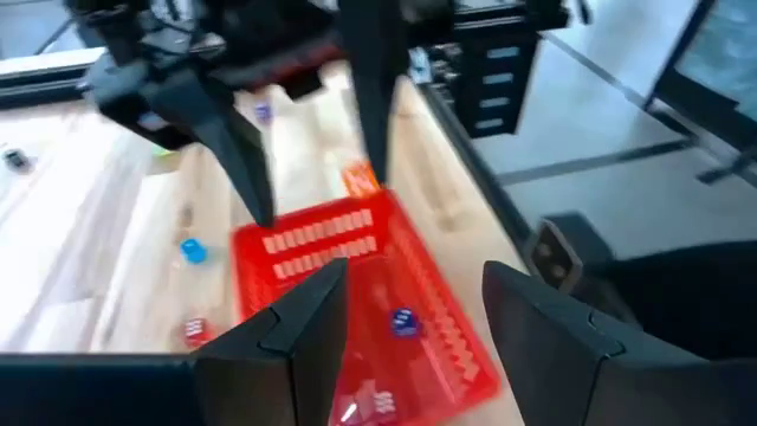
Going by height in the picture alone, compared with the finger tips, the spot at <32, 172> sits higher.
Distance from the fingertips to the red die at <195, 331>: 207 millimetres.
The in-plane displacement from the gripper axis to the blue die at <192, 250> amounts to 162 millimetres to the left and 75 millimetres down.
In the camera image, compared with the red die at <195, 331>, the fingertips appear higher.
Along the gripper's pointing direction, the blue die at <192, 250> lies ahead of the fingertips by 181 millimetres.
